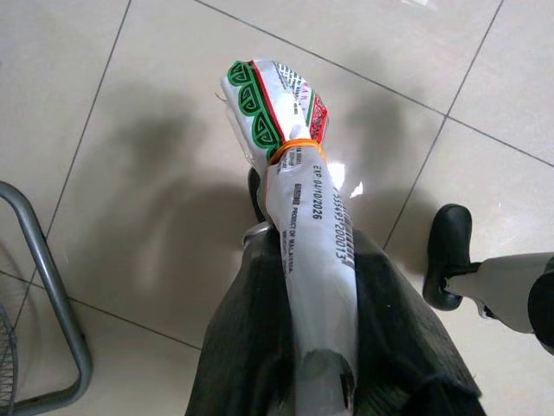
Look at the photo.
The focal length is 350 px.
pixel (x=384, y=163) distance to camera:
24.8 inches
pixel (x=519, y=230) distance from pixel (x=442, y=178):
7.3 inches
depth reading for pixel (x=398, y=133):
24.6 inches
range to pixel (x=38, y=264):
23.0 inches
